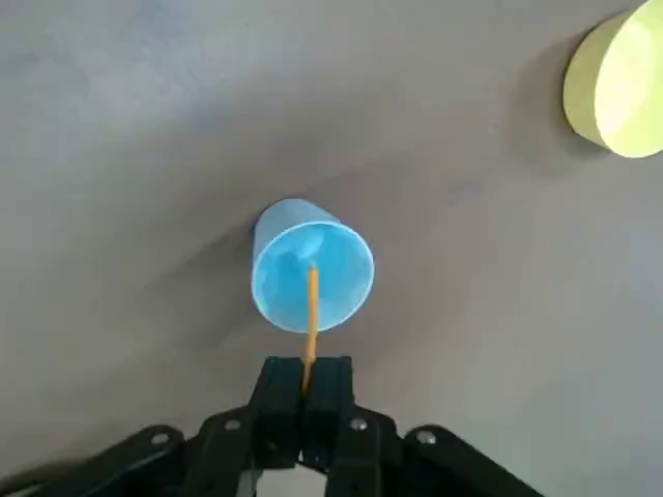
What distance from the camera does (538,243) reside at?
0.390 m

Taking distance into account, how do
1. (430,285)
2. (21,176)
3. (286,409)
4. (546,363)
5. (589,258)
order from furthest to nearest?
1. (546,363)
2. (589,258)
3. (430,285)
4. (21,176)
5. (286,409)

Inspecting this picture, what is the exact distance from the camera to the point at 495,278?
39.1 cm

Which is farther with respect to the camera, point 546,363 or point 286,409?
point 546,363

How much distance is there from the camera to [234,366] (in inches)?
13.55

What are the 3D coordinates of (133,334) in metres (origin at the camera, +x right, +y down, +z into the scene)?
(-0.156, 0.064, 0.308)

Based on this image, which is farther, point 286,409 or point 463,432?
point 463,432

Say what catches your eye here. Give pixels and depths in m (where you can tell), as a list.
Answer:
- blue IKEA cup (344, 271): 0.281 m
- cup brush (313, 300)

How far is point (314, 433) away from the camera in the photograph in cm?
11.2

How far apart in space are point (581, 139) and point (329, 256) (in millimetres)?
257

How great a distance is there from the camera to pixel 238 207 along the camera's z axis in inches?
11.64

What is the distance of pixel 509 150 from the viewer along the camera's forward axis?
0.343m

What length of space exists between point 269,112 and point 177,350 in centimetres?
20.1

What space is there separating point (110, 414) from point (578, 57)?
0.479 metres

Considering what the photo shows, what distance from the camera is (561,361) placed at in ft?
1.535

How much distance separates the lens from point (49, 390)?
306 millimetres

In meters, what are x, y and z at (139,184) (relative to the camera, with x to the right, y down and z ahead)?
(-0.133, -0.046, 0.271)

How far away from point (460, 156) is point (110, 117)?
0.259m
